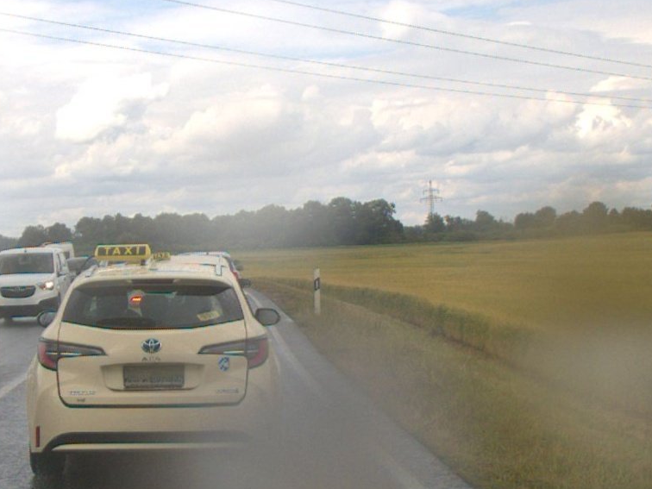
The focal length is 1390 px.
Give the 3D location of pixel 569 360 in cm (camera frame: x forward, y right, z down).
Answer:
(2233, 379, 174)

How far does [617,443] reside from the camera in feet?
40.9

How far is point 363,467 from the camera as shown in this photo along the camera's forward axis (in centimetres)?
1008

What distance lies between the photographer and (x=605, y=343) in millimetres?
23379

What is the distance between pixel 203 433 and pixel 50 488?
118 cm

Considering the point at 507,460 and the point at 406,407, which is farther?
the point at 406,407

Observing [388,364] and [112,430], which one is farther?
[388,364]

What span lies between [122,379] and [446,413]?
208 inches

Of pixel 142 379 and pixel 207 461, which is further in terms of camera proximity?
pixel 207 461

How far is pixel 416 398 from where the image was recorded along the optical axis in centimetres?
1462

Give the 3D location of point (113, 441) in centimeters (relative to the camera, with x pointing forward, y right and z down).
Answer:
(873, -134, 120)

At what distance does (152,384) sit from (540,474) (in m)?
2.88

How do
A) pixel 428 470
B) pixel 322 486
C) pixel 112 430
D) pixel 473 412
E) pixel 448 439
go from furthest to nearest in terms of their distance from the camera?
1. pixel 473 412
2. pixel 448 439
3. pixel 428 470
4. pixel 322 486
5. pixel 112 430

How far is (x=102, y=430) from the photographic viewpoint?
8.60 meters

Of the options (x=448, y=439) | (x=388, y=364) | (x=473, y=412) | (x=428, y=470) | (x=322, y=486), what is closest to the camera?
(x=322, y=486)

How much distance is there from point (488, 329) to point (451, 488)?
20.6 m

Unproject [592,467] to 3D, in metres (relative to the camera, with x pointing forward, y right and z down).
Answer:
(10.09, 1.87, 1.50)

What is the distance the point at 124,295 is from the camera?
30.0 feet

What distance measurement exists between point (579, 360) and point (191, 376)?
14197 mm

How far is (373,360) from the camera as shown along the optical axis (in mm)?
18527

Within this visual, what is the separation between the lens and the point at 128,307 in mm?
10438

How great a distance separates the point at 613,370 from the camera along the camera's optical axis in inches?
805

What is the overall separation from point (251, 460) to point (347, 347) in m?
11.3
